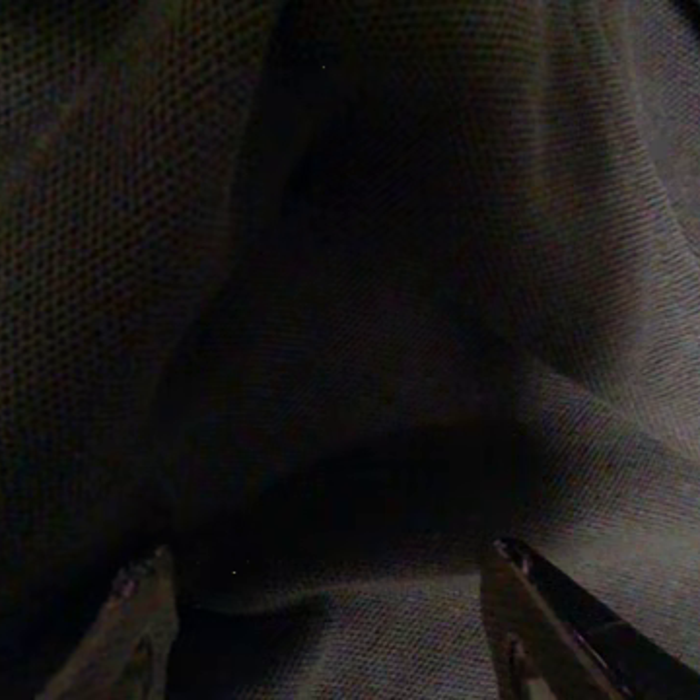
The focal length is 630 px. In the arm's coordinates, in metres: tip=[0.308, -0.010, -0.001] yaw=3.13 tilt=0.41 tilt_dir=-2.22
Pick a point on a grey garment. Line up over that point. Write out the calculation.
Grey garment: pixel (321, 288)
Where the gripper would land: (318, 565)
Offset right in the picture ≈ 0.001 m
Offset up in the picture ≈ 0.043 m
Picture right, in the arm's axes = (cos(yaw), sin(yaw)) = (cos(3.13), sin(3.13)) = (-1.000, 0.012)
Picture up, in the arm's axes = (-sin(yaw), cos(yaw)) = (-0.012, -1.000)
Move = offset right × picture right + offset up × picture up = 0.001 × (-1.000, 0.012) + 0.043 × (-0.012, -1.000) = (-0.002, -0.043) m
Goal = tip + move = (0.308, -0.010) + (-0.002, -0.043) = (0.306, -0.053) m
Length of the move = √((-0.002)² + (-0.043)²) = 0.043 m
Already lined up (within 0.02 m)? 0.043 ≥ 0.02, so no
